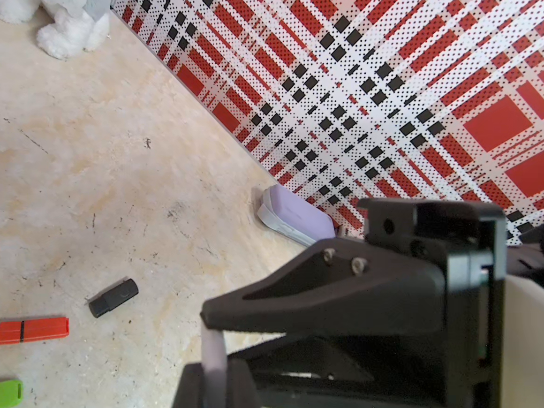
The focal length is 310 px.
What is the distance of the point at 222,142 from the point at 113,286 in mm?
369

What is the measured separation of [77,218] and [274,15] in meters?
0.51

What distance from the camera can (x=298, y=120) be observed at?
0.70m

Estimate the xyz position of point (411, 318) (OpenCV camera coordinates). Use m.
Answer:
(0.046, 0.036, 0.119)

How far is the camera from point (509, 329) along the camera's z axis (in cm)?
12.8

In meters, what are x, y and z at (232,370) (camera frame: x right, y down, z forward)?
(-0.012, 0.044, 0.089)

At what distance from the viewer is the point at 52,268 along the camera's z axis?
11.44 inches

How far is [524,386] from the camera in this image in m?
0.12

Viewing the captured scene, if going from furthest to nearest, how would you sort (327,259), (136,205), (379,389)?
(136,205) > (327,259) > (379,389)

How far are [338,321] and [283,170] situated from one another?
66.2 centimetres

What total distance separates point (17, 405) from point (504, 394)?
0.32m

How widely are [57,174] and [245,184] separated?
0.34m

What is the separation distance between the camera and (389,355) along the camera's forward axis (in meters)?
0.14

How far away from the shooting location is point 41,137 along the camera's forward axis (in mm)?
349

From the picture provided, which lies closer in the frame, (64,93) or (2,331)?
(2,331)

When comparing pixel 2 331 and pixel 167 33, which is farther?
pixel 167 33

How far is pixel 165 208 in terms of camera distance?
438mm

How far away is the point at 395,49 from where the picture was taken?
604mm

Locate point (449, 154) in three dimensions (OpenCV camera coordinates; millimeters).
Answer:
(325, -89, 675)

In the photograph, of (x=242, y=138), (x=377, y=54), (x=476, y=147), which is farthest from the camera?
(x=242, y=138)

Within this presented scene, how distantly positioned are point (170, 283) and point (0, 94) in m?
0.31

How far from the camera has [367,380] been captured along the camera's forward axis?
0.444 ft

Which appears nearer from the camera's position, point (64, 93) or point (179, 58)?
point (64, 93)
